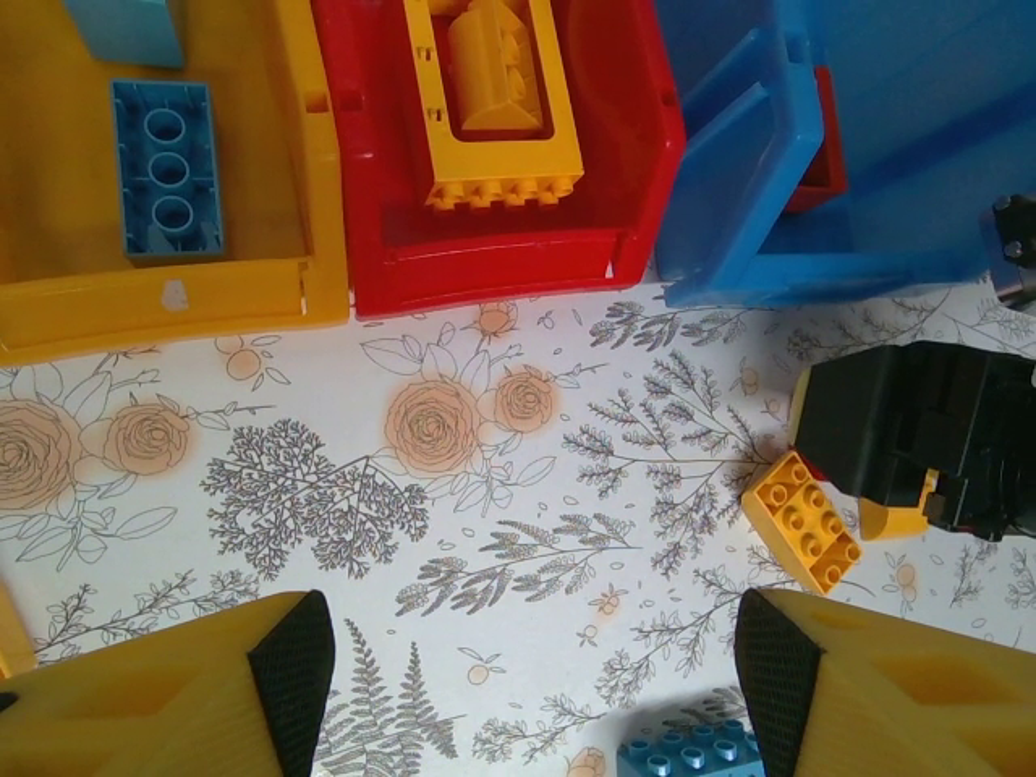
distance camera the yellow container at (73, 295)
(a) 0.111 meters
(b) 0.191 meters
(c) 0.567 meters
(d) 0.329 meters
(b)

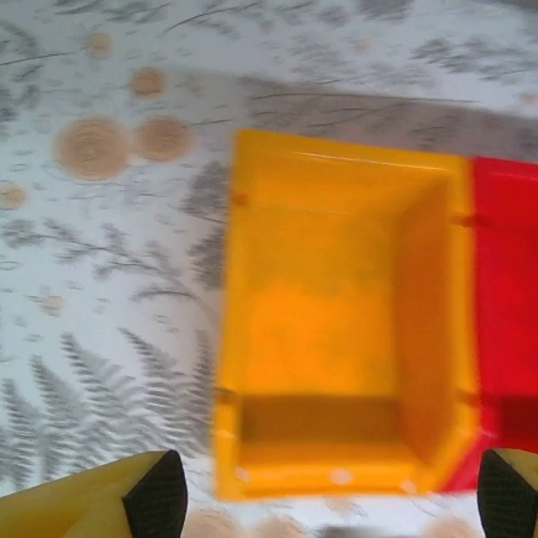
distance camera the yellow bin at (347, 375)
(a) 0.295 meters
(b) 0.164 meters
(a)

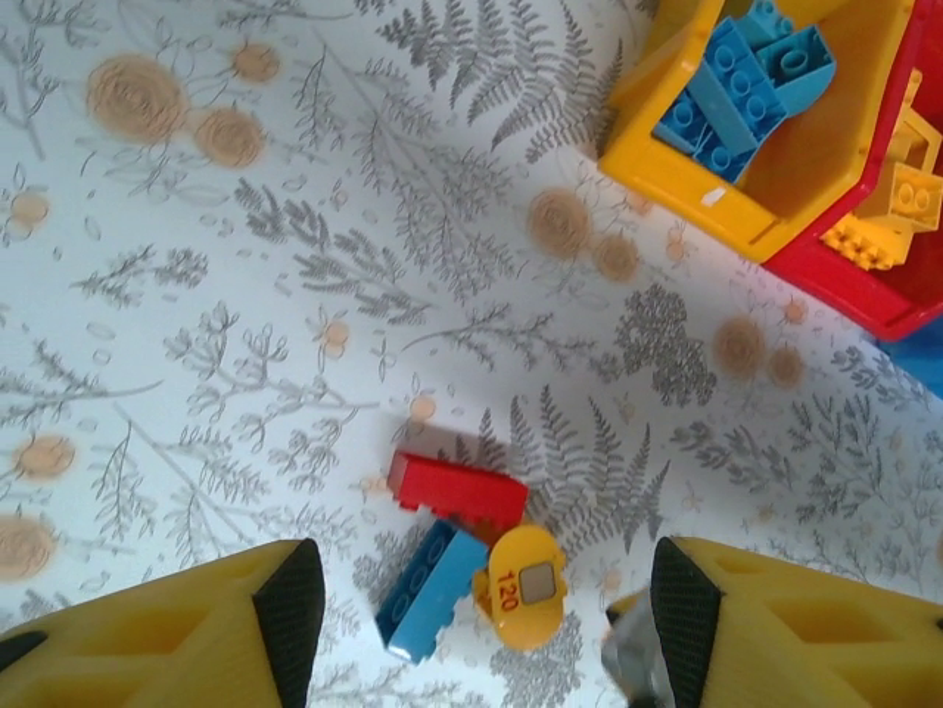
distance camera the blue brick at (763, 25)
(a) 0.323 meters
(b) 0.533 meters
(a)

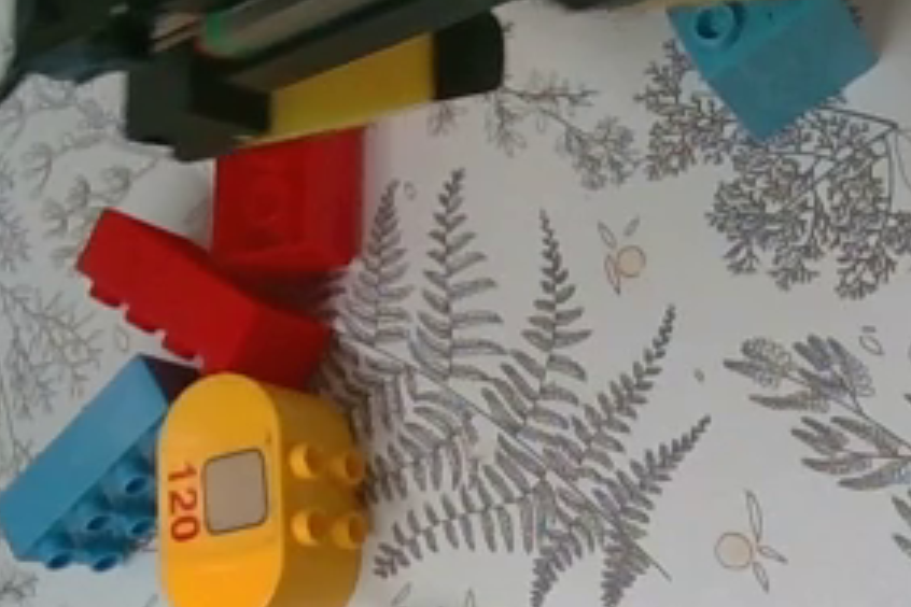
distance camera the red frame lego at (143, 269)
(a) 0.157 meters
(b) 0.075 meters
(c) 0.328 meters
(c)

